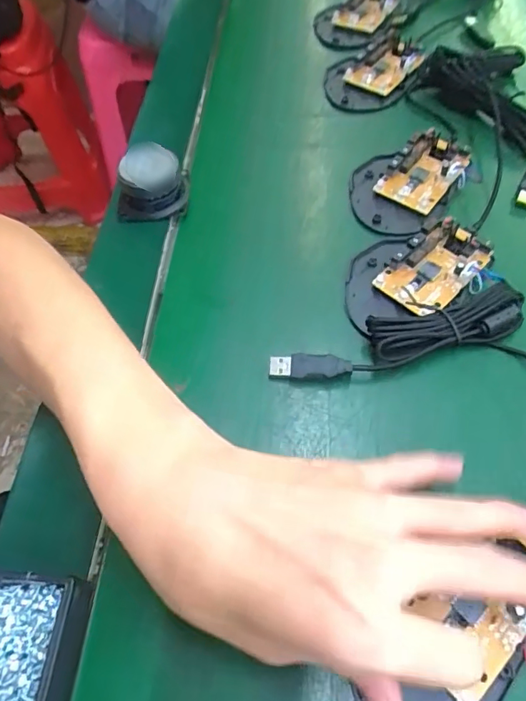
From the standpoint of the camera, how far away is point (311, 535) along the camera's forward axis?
173 mm

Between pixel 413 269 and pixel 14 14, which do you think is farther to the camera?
pixel 14 14

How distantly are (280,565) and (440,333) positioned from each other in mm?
168

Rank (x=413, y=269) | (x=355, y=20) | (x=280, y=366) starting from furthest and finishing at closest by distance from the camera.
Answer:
(x=355, y=20) → (x=413, y=269) → (x=280, y=366)

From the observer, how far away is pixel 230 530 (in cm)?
17.1

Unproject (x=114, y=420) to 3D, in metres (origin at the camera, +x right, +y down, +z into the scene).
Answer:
(-0.060, 0.029, 0.198)

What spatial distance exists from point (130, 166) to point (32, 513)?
228 mm

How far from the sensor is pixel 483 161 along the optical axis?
0.364m

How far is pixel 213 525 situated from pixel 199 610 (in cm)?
3.1

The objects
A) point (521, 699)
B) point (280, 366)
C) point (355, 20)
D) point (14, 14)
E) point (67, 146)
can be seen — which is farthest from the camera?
point (67, 146)

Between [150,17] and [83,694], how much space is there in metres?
0.951

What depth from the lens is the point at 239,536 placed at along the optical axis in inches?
6.70

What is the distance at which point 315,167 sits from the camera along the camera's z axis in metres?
0.376

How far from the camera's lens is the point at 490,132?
15.07 inches

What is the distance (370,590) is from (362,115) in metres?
0.380

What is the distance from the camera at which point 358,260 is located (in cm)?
32.5

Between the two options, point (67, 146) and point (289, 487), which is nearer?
point (289, 487)

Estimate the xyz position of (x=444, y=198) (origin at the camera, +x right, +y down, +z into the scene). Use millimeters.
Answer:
(129, -108, 348)

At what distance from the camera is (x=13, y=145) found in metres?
1.225

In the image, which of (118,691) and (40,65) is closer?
(118,691)

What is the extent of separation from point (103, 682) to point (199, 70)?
1.702 feet

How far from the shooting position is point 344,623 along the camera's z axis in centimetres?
15.9

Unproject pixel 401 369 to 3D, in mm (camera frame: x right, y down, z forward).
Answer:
(79, 11, 279)
